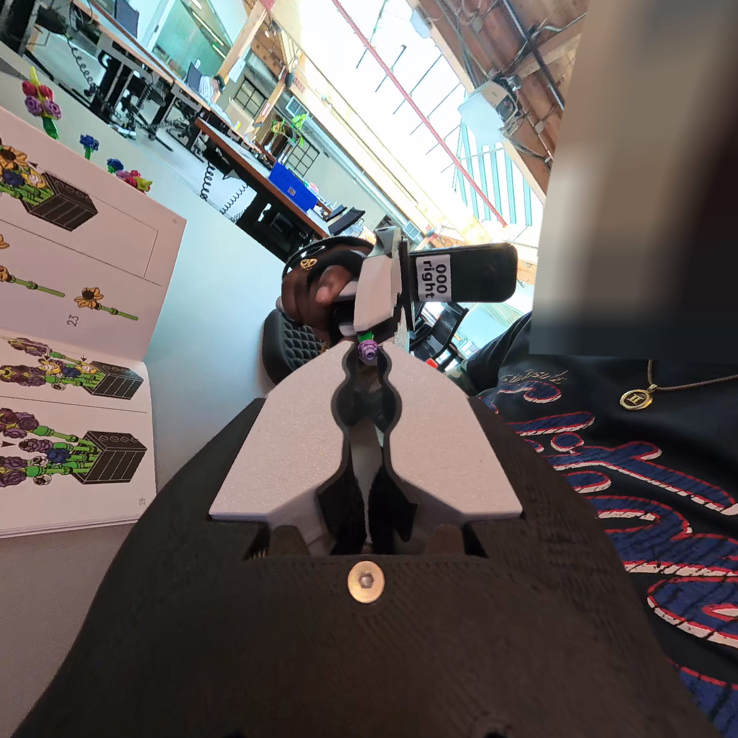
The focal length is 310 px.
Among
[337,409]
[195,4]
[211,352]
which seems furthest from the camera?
[195,4]

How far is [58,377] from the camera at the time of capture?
145 mm

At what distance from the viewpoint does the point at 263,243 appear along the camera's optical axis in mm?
2027

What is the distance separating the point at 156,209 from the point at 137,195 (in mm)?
11

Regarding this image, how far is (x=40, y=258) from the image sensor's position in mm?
152

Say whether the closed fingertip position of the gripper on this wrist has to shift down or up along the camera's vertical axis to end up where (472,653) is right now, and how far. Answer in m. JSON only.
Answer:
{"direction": "down", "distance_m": 0.048}

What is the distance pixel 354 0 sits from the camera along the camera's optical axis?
13.851 ft

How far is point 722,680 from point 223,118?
634.8cm

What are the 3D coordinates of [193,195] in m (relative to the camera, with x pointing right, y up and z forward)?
(-0.328, 0.324, 0.578)

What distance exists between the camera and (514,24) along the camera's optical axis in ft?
9.879

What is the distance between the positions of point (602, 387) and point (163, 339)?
0.335 metres

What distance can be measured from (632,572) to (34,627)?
9.65 inches

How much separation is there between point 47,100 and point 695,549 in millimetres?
492

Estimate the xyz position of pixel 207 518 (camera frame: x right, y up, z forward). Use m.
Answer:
(-0.033, -0.030, 0.063)

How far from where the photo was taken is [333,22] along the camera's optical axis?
4.676 metres

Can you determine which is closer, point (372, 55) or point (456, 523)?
point (456, 523)

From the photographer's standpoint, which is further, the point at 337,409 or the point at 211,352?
the point at 211,352

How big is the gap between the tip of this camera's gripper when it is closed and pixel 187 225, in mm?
434

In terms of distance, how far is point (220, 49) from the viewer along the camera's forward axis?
496.5cm

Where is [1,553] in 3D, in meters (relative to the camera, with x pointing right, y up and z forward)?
(-0.115, -0.057, 0.097)

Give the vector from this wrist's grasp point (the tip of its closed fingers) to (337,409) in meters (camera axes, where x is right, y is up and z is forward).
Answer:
(-0.009, -0.022, -0.053)

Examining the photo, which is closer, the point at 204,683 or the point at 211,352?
the point at 204,683

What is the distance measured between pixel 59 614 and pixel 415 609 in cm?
12.0

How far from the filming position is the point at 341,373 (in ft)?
0.344

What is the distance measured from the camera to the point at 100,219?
171mm

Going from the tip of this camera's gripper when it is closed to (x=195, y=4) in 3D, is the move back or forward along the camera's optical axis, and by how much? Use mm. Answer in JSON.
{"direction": "forward", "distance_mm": 4460}

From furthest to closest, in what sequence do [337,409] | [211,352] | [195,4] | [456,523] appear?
[195,4] > [211,352] > [337,409] > [456,523]
